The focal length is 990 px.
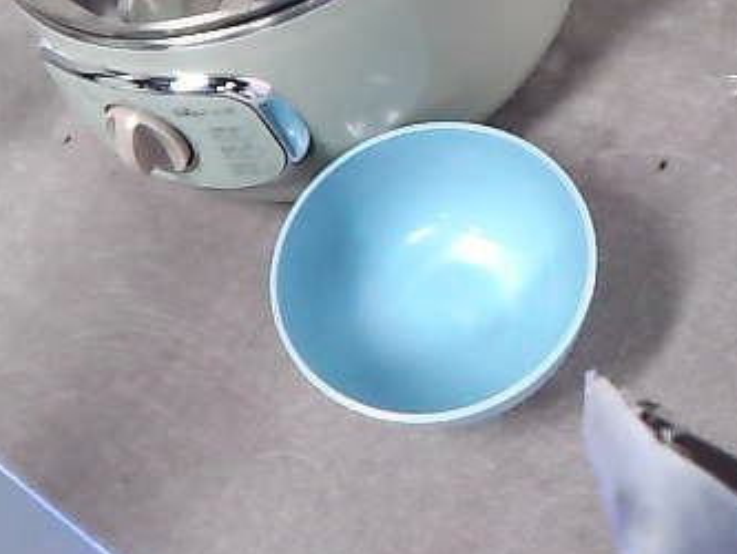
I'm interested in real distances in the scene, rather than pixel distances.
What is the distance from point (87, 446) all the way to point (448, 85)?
22.2cm

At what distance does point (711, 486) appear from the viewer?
0.110 m

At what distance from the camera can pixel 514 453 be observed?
1.275 ft

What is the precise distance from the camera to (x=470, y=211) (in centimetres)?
41.1

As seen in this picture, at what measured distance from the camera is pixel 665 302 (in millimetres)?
397

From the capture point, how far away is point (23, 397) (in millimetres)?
459

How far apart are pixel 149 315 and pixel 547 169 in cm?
19.6

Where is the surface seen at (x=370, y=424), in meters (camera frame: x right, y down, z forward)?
(0.001, 0.059, 0.408)

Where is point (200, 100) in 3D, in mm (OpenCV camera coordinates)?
(-61, -64, 358)

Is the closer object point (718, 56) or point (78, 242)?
point (718, 56)

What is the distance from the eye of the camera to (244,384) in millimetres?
431

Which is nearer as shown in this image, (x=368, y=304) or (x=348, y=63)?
(x=348, y=63)

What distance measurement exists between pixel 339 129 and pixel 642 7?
0.160 meters

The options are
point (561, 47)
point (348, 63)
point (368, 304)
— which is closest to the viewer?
point (348, 63)

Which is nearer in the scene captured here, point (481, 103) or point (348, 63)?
point (348, 63)

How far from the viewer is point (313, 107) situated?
1.214 ft

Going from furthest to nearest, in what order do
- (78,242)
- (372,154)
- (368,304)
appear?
(78,242)
(368,304)
(372,154)

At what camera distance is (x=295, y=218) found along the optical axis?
1.306ft

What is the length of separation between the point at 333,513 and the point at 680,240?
0.172m

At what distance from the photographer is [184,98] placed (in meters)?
0.358

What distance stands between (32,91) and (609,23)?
308 mm

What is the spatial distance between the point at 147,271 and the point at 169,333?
0.120 ft

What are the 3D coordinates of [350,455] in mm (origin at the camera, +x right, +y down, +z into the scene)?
(-7, 71, 405)
